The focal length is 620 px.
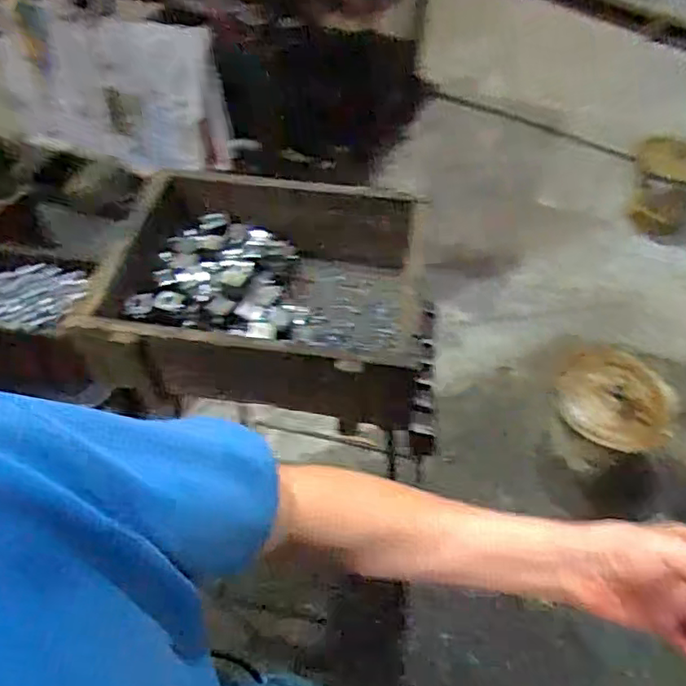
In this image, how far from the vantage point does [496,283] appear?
204.4cm

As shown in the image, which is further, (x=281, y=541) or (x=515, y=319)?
(x=515, y=319)

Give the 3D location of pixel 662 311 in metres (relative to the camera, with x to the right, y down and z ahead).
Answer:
(0.947, -0.093, 1.846)

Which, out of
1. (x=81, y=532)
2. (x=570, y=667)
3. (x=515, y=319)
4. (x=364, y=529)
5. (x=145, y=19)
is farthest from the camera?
(x=515, y=319)

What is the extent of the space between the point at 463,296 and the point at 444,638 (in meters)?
1.115

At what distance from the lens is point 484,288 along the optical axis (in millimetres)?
2045

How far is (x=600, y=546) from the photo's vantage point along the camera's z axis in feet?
1.304

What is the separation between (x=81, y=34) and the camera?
146.7 centimetres

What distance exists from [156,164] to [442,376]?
96.5 cm

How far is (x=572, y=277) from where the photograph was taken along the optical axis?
76.76 inches

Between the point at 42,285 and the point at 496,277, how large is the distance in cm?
134.0

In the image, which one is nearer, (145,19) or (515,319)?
(145,19)

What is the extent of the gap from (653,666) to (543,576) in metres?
0.972

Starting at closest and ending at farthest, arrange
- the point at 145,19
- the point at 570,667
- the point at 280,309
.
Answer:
1. the point at 280,309
2. the point at 570,667
3. the point at 145,19

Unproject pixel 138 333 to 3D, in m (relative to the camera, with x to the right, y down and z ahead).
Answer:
(-0.228, -0.010, 0.696)

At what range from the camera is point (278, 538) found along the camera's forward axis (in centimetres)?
42.7

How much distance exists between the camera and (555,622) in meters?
1.243

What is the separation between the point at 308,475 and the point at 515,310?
1.572 m

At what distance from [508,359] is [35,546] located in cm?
162.2

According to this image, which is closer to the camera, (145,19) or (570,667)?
(570,667)

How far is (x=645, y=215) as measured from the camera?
204.3 centimetres

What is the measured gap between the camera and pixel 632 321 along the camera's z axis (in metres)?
1.869

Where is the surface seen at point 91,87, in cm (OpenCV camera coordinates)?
(-62.1, -63.1, 154.2)
